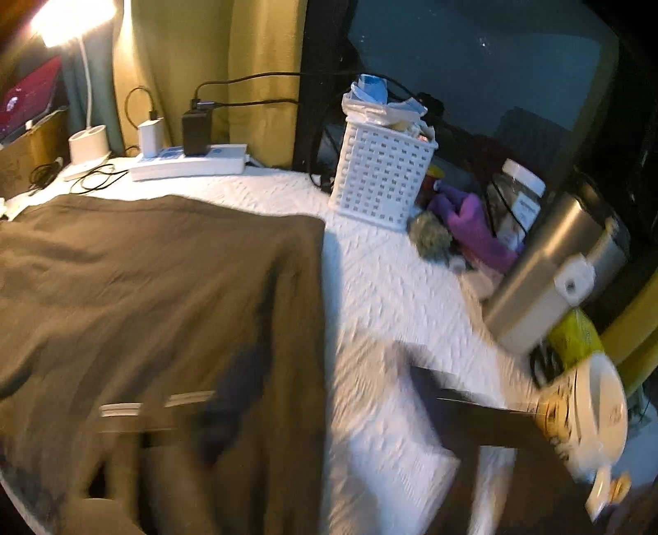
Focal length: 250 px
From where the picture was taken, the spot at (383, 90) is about 20.7 cm away.
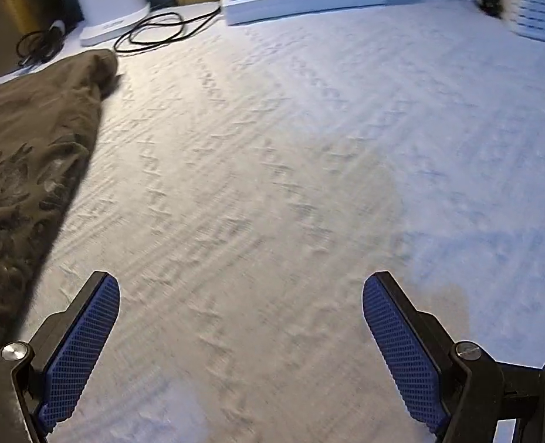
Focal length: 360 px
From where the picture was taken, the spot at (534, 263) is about 14.5 cm away.
